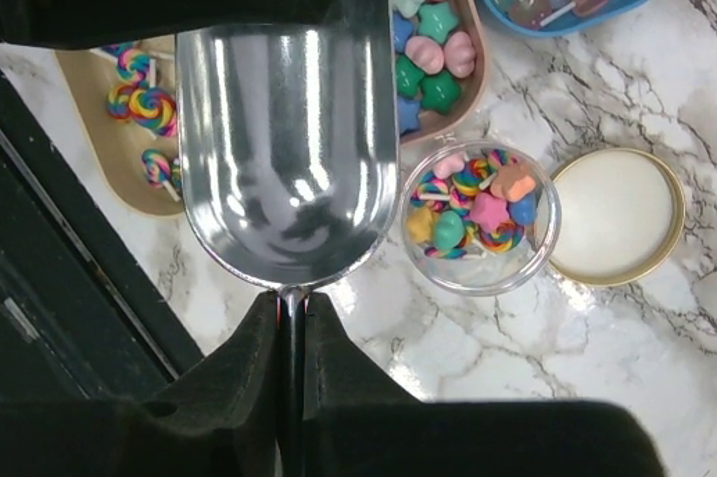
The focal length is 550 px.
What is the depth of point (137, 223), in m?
0.371
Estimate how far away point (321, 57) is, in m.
0.147
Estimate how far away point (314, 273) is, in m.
0.139
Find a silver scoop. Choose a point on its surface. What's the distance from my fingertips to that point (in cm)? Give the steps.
Where the fingertips would meet: pixel (296, 305), depth: about 14.9 cm
Silver scoop: pixel (289, 133), depth: about 14.3 cm
Forward = object depth - fingertip depth = 14.3 - 14.9 = -0.6 cm
Right of the fingertips: about -0.2 cm
Down from the fingertips: about -4.6 cm
Total distance = sqrt(forward^2 + right^2 + down^2) = sqrt((-0.6)^2 + (-0.2)^2 + (-4.6)^2) = 4.6 cm
